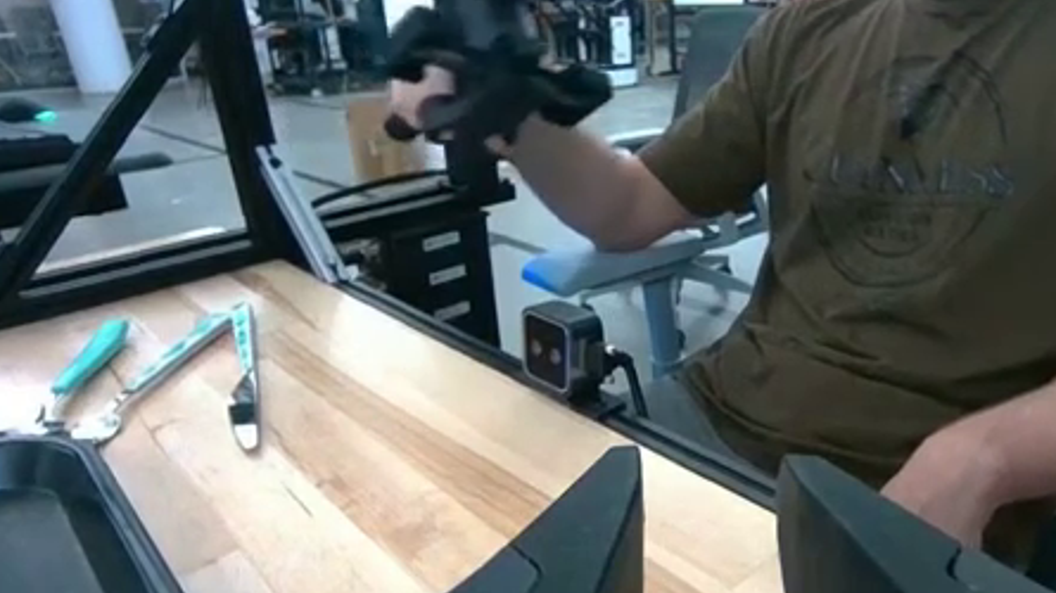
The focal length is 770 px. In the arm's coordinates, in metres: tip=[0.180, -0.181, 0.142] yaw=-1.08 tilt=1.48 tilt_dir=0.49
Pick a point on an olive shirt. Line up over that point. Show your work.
Olive shirt: at (988, 195)
Where the gripper would land: below the picture
Gap right in the picture ~ 0.208 m
Gap up in the picture ~ 0.393 m
Picture right, in the arm's axes = (cos(yaw), sin(yaw)) = (cos(-1.08), sin(-1.08)) = (0.471, -0.882)
Picture up, in the arm's axes = (-sin(yaw), cos(yaw)) = (0.882, 0.471)
Move = gap right * picture right + gap up * picture up = 0.208 * (0.471, -0.882) + 0.393 * (0.882, 0.471) = (0.445, 0.002) m
Target = tip + move = (0.180, -0.181) + (0.445, 0.002) = (0.625, -0.179) m
Distance to move = sqrt(0.445**2 + 0.002**2) = 0.445 m
Lined up before the move (within 0.02 m)? 0.445 >= 0.02, so no
